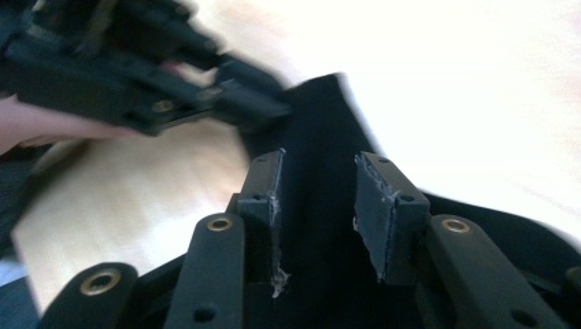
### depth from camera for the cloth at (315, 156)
The estimated depth of the cloth at (315, 156) from the camera is 17.1 cm.

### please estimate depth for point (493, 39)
Looking through the camera, point (493, 39) is about 18.5 cm away.

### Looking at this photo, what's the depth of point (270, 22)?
The distance between the lens and point (270, 22) is 22.9 cm.

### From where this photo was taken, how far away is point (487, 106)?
From where the picture was taken, point (487, 106) is about 16.9 cm away.

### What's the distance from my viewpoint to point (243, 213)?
From the viewpoint of this photo, point (243, 213) is 7.4 cm away.

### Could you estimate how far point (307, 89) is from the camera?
The photo places point (307, 89) at a depth of 19.0 cm.

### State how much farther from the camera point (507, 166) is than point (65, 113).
The depth gap between point (65, 113) and the farther point (507, 166) is 3.9 cm.

